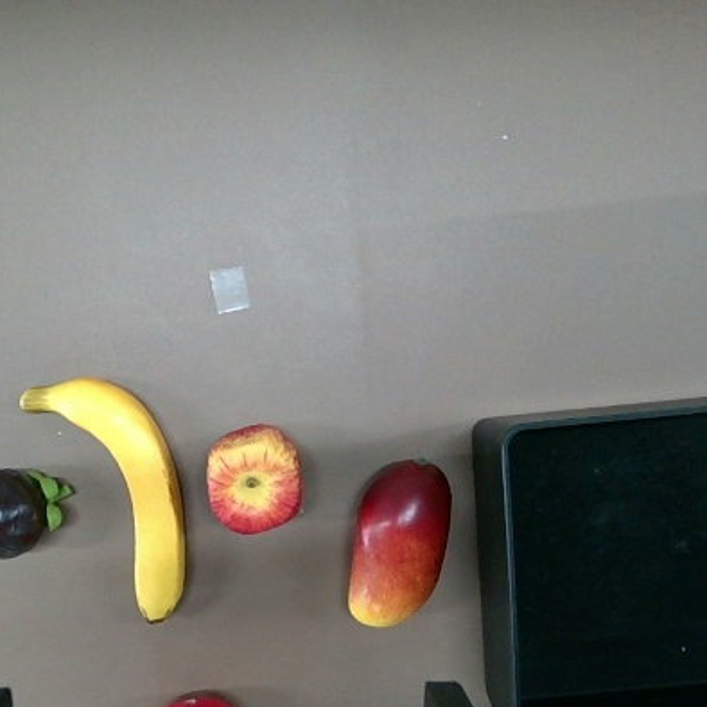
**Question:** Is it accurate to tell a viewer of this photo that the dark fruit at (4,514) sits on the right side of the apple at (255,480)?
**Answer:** no

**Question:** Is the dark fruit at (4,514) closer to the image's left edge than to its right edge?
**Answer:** yes

